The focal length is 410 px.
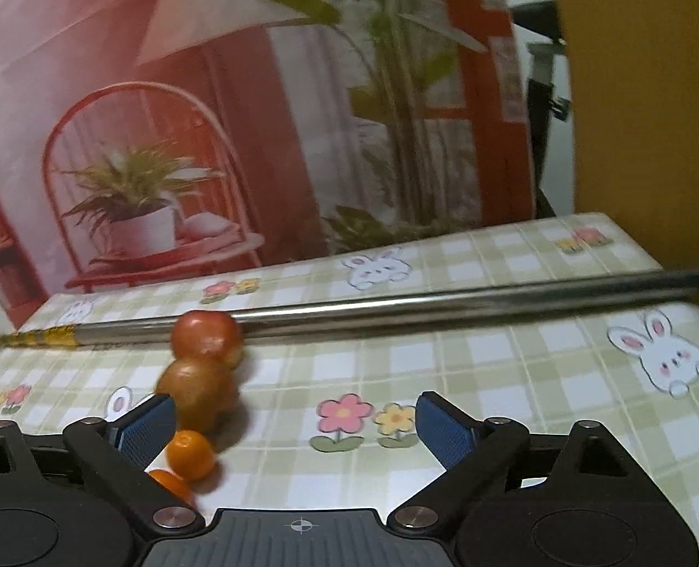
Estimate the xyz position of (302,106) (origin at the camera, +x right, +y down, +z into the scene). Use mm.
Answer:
(-71, -291, 628)

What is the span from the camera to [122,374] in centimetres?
39.4

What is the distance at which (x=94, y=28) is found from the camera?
20.19 inches

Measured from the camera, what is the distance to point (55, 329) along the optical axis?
0.462 metres

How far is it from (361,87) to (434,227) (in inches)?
10.93

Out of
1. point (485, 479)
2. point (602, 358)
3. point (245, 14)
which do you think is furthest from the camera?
point (245, 14)

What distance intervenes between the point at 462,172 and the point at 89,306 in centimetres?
66.4

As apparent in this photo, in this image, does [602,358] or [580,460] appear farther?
[602,358]

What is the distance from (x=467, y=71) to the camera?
0.597 metres

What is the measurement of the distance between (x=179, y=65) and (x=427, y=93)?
0.411 metres

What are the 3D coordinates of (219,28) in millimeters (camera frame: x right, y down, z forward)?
(-196, -416, 548)

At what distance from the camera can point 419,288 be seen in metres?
0.429

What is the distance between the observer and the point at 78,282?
0.774m

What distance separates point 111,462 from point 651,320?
397mm

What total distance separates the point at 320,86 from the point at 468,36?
0.264 meters

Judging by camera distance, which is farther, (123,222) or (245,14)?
(123,222)

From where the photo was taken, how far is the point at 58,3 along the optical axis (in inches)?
18.57

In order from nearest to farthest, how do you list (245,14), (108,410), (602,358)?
1. (602,358)
2. (108,410)
3. (245,14)

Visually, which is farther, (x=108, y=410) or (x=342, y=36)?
(x=342, y=36)

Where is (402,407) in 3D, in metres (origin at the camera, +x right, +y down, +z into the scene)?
(0.041, 0.091, 0.294)

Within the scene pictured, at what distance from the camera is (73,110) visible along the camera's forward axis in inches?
23.04

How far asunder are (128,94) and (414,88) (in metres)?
0.488

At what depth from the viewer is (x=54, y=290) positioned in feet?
2.559
